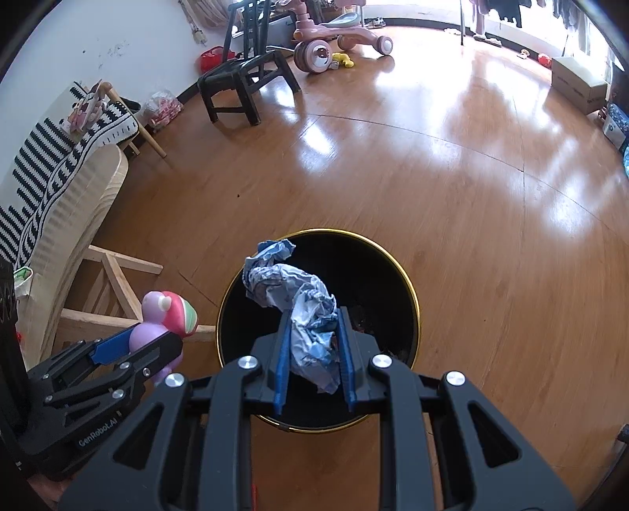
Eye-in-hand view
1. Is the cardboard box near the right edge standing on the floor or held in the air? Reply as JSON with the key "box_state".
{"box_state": "standing on the floor"}
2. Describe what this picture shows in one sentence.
A black gripper with blue finger pads holds a crumpled piece of wrapping above a round black bin on a shiny wood floor, with a chair, a ride-on toy and a cardboard box in the room.
3. Which sits closer to the camera, the toy @ (165, 318) or the crumpled blue-white wrapper @ (298, 302), in this frame?
crumpled blue-white wrapper
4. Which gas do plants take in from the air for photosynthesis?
Carbon dioxide
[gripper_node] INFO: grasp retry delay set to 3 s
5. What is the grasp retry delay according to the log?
3 s
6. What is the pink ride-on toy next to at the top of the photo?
A small dark chair
